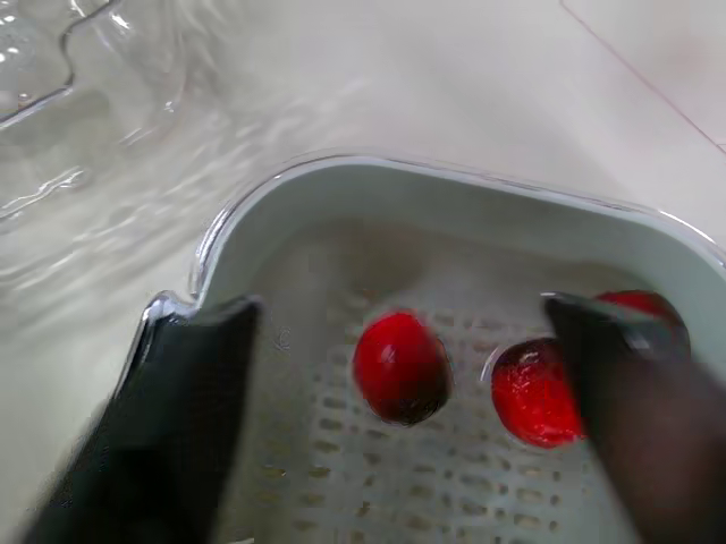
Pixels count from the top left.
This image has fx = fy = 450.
Operator: width of the red cherry at (x=402, y=371)? Report lengths in inches. Digits only.
Robot: 1.0
